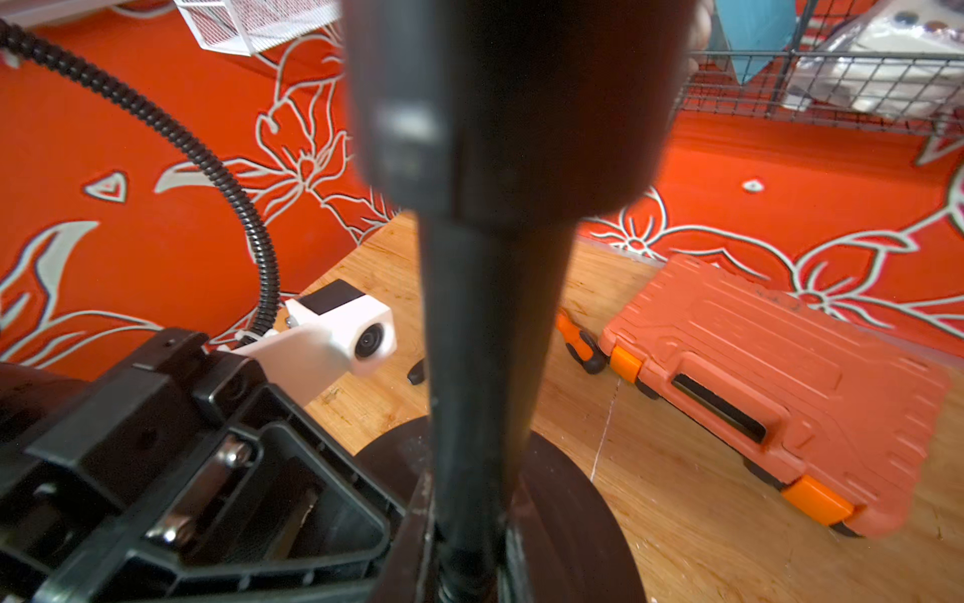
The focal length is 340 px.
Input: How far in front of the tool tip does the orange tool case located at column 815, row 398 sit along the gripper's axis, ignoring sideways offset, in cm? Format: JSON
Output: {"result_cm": 19}
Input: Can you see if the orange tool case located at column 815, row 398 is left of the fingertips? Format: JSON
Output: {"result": false}
